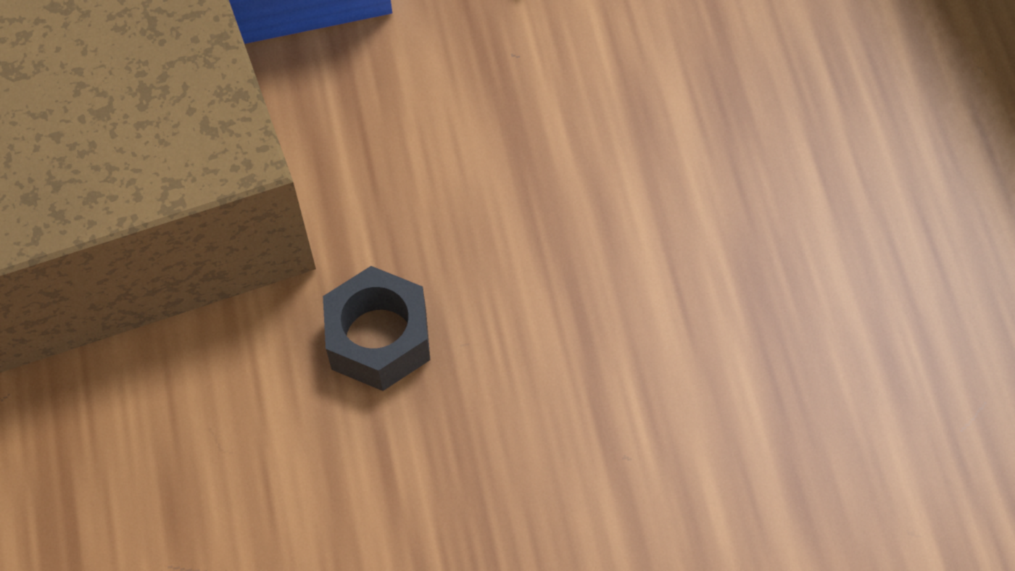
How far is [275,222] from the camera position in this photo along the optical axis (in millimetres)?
329

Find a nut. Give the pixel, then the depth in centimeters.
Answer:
[365,300], 34.2 centimeters

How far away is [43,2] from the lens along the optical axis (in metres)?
0.337

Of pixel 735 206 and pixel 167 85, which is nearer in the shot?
pixel 167 85

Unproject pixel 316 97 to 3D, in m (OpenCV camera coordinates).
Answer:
(-0.040, -0.039, 0.370)

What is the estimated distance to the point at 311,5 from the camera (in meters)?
0.369

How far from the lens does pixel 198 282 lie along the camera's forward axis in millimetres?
339

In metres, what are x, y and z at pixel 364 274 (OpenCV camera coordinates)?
(-0.028, -0.002, 0.339)

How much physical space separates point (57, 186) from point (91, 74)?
0.079 feet

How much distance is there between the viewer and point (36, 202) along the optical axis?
318 mm

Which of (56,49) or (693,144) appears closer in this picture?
(56,49)

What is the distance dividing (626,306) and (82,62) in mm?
114

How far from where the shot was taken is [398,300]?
1.115ft

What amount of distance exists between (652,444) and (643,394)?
10 millimetres

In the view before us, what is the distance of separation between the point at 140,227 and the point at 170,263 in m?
0.015

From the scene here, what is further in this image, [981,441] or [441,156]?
[441,156]

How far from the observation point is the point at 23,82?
12.96 inches

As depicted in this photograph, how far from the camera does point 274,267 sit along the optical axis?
344 mm
